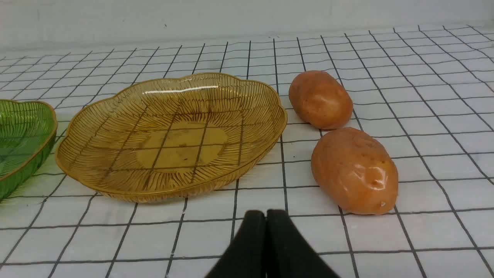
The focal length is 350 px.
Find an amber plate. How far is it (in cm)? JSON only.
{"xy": [173, 191], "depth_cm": 31.0}
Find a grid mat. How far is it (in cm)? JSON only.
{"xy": [424, 116], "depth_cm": 43.7}
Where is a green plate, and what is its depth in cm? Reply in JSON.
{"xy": [23, 135], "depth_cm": 45.4}
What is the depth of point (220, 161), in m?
0.390
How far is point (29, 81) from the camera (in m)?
0.625
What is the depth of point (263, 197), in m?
0.340
